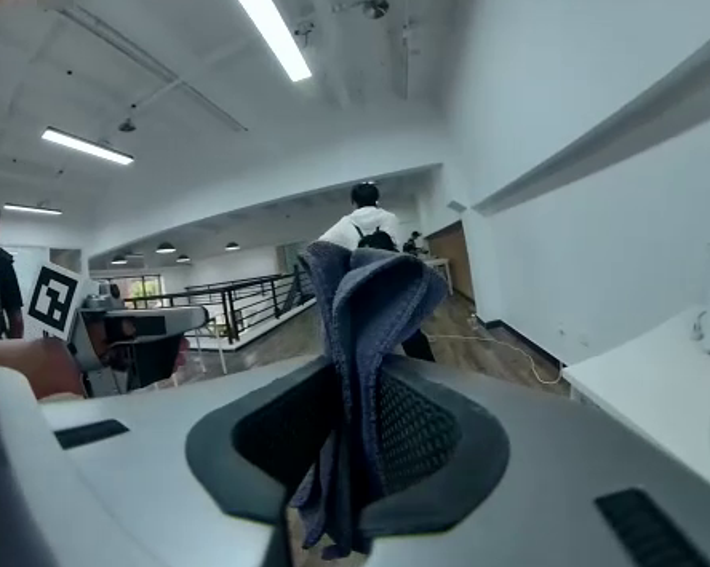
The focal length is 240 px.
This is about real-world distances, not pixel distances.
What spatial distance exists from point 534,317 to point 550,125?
5.197ft

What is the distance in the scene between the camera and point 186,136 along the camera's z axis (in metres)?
2.855

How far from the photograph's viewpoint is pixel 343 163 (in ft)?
9.358

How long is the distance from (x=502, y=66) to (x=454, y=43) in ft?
3.013

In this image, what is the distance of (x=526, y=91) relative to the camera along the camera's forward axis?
0.949 m

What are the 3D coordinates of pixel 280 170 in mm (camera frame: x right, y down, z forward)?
(-1037, -1533, 2989)

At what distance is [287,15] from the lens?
1.208 meters

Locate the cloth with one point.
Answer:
(360, 382)

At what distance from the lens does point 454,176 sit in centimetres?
262.1

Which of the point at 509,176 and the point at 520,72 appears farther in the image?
the point at 509,176

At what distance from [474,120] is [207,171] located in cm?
375.5

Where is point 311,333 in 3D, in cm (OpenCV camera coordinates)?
(-72.4, 83.3, 403.8)

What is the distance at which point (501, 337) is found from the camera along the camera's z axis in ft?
7.999

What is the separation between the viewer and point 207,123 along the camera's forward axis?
8.892ft

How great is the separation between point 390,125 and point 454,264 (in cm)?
290.4

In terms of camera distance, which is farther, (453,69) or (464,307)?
(464,307)

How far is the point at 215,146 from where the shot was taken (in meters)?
3.107

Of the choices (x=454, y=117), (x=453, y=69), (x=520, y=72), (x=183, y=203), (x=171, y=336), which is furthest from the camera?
(x=183, y=203)
